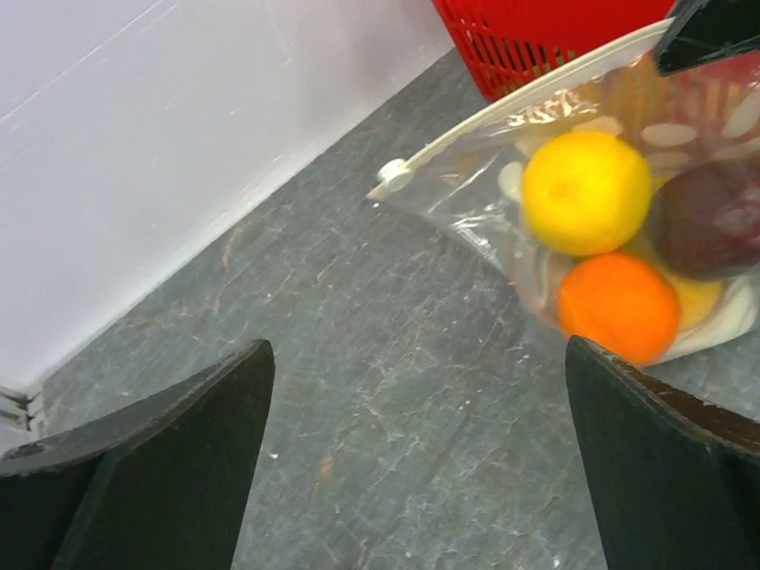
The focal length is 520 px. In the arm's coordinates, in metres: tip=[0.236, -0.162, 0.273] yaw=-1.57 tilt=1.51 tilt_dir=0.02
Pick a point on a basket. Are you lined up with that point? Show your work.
Basket: pixel (515, 36)
Spot straight below the gripper: (563, 523)
Gap right in the picture: about 0.041 m, after correcting for the viewing angle (in raw pixels, the point is left of the landing spot)
Gap up in the picture: about 0.384 m
Picture right, in the arm's axes = (cos(yaw), sin(yaw)) = (cos(-1.57), sin(-1.57)) = (0.001, -1.000)
Picture up, in the arm's axes = (-sin(yaw), cos(yaw)) = (1.000, 0.001)
Move = gap right * picture right + gap up * picture up = 0.041 * (0.001, -1.000) + 0.384 * (1.000, 0.001) = (0.384, -0.041) m
Goal = tip + move = (0.236, -0.162) + (0.384, -0.041) = (0.620, -0.203) m
Length of the move = sqrt(0.384^2 + (-0.041)^2) = 0.386 m
Lined up (within 0.02 m)? 0.386 >= 0.02, so no
